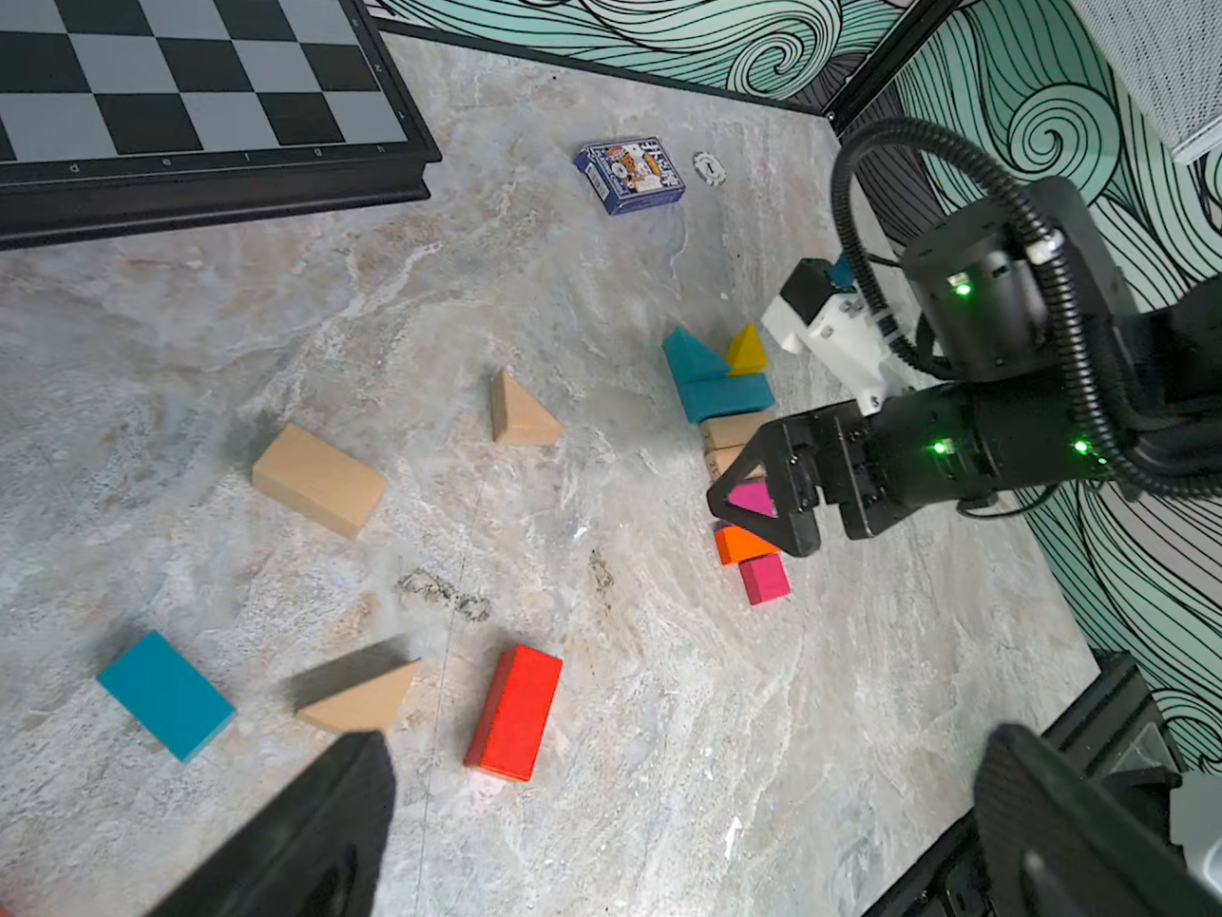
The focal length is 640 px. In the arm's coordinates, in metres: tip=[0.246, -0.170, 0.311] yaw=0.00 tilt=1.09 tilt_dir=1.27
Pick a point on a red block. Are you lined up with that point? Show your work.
Red block: pixel (514, 712)
Where the gripper would land, going straight down: (381, 792)
Offset right in the image ≈ 0.055 m
Offset up in the image ≈ 0.035 m
Image right, in the arm's axes = (cos(yaw), sin(yaw)) = (cos(0.00), sin(0.00)) = (1.000, 0.000)
Image up, in the arm's axes = (-sin(yaw), cos(yaw)) = (0.000, 1.000)
Move = offset right × image right + offset up × image up = 0.055 × (1.000, 0.000) + 0.035 × (0.000, 1.000) = (0.055, 0.035) m
Goal = tip + move = (0.246, -0.170) + (0.055, 0.035) = (0.301, -0.135) m
Distance to move = √(0.055² + 0.035²) = 0.065 m
Lined up (within 0.02 m)? 0.065 ≥ 0.02, so no
